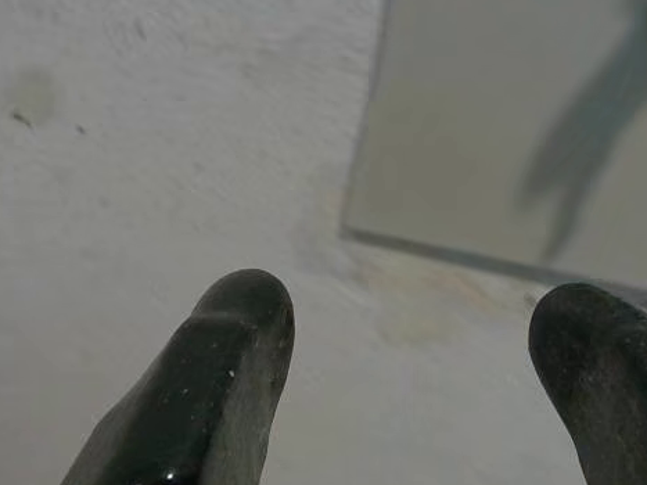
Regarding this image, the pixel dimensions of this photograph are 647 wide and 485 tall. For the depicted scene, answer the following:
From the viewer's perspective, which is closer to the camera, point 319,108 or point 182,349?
point 182,349

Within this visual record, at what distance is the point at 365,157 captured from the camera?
0.234m

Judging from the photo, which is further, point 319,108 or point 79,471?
point 319,108

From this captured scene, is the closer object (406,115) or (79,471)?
(79,471)

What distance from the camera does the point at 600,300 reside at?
8.7 centimetres

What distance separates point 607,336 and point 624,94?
0.523ft

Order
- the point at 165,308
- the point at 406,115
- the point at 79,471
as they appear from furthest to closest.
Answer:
the point at 165,308
the point at 406,115
the point at 79,471

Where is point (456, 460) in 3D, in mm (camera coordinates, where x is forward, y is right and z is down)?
(295, 71, 116)

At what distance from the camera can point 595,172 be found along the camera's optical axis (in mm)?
216

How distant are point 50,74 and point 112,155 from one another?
0.040 metres

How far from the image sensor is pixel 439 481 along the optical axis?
303mm

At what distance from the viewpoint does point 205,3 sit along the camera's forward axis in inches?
8.76

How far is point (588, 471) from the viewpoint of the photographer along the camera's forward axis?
0.082 m

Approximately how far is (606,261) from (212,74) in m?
0.181

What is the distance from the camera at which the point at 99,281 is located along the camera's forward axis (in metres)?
0.287

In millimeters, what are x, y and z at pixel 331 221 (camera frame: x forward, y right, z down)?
(249, 4, -10)

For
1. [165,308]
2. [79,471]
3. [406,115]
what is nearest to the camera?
[79,471]

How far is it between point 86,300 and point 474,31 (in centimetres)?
22.2

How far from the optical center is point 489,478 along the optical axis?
297 mm

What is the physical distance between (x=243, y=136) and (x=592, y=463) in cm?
19.3

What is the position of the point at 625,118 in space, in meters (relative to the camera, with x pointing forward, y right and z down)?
(0.206, 0.114, -0.047)

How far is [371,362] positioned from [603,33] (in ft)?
0.572

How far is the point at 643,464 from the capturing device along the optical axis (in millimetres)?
65
